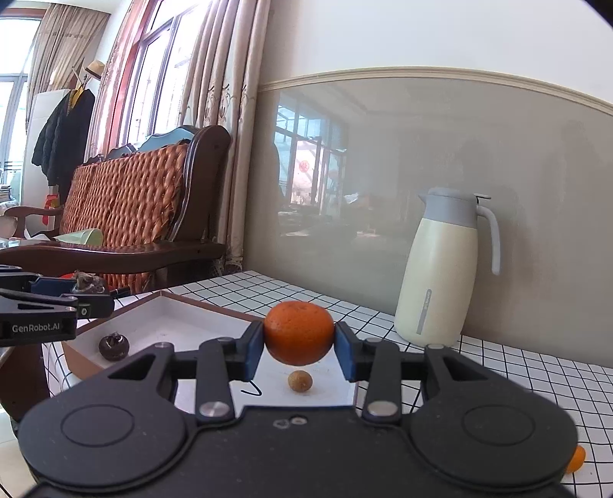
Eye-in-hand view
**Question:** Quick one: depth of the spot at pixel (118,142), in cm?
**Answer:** The spot at pixel (118,142) is at a depth of 164.5 centimeters.

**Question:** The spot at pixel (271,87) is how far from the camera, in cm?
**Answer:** The camera sees the spot at pixel (271,87) at a depth of 73.8 centimeters.

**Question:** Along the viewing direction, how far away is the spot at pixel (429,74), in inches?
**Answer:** Along the camera's viewing axis, the spot at pixel (429,74) is 19.6 inches out.

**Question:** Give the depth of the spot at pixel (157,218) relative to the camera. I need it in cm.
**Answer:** The camera sees the spot at pixel (157,218) at a depth of 72.3 centimeters.

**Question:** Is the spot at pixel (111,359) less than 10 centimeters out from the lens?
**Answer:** nope

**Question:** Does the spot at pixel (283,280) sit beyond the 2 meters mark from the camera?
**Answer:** nope

